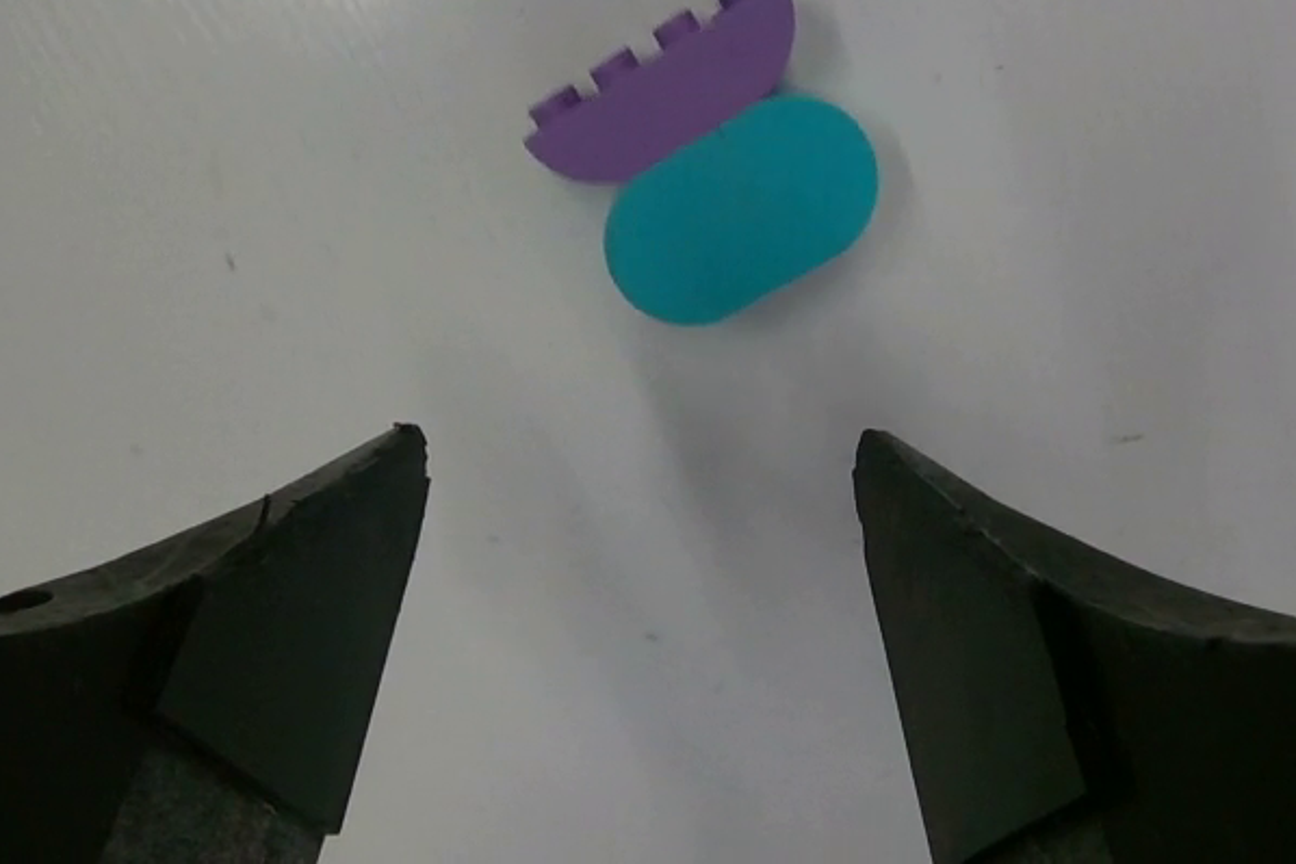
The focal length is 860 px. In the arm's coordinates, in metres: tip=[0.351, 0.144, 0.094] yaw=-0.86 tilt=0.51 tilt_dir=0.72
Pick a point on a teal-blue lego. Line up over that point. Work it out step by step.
Teal-blue lego: pixel (768, 198)
Going straight down, the gripper lands at: (653, 298)
Gap right in the image ≈ 0.027 m
Gap up in the image ≈ 0.034 m
Image right, in the arm's axes = (cos(yaw), sin(yaw)) = (cos(-0.86), sin(-0.86)) = (0.652, -0.758)
Image up, in the arm's axes = (-sin(yaw), cos(yaw)) = (0.758, 0.652)
Move = gap right × image right + gap up × image up = 0.027 × (0.652, -0.758) + 0.034 × (0.758, 0.652) = (0.043, 0.002) m
Goal = tip + move = (0.351, 0.144) + (0.043, 0.002) = (0.394, 0.146) m
Distance to move = √(0.043² + 0.002²) = 0.043 m
Lined up to begin with (within 0.02 m)? 0.043 ≥ 0.02, so no
